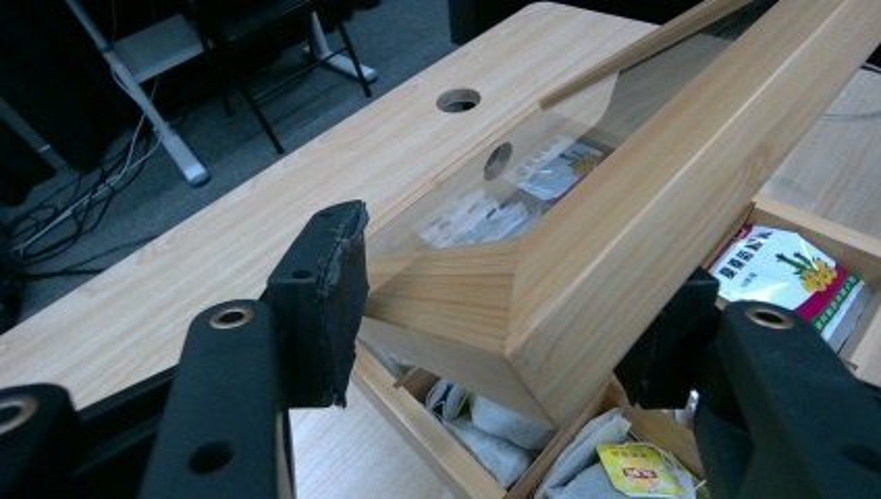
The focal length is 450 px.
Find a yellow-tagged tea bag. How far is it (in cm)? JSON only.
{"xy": [634, 464], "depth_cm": 19.6}
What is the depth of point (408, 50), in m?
2.07
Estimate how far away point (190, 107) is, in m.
1.98
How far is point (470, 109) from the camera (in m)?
0.50
